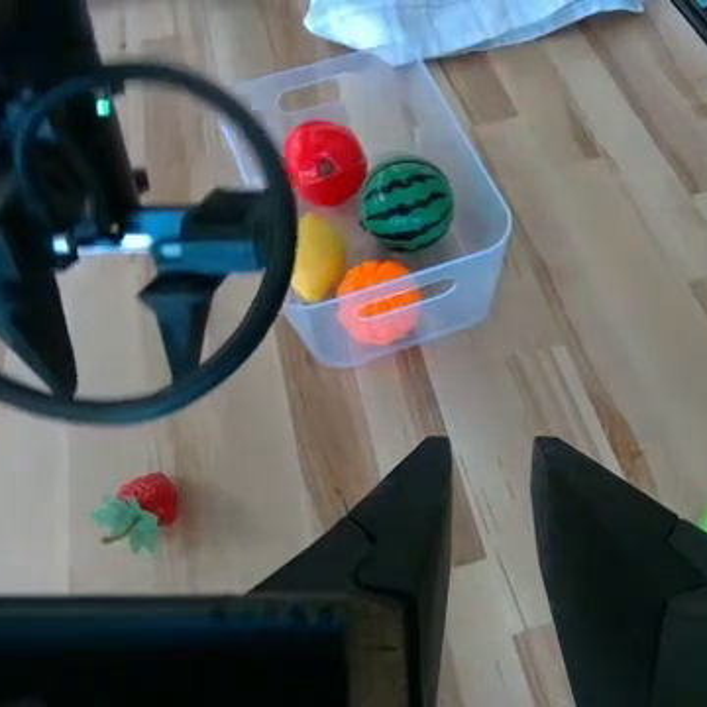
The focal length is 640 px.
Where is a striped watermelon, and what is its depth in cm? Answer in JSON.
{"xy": [405, 203], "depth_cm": 39.9}
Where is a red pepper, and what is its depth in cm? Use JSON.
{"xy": [325, 162], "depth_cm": 44.0}
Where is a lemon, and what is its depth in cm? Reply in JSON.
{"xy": [321, 254], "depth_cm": 39.9}
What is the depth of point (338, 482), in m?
0.36
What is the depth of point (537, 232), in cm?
44.9
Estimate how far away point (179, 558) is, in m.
0.35
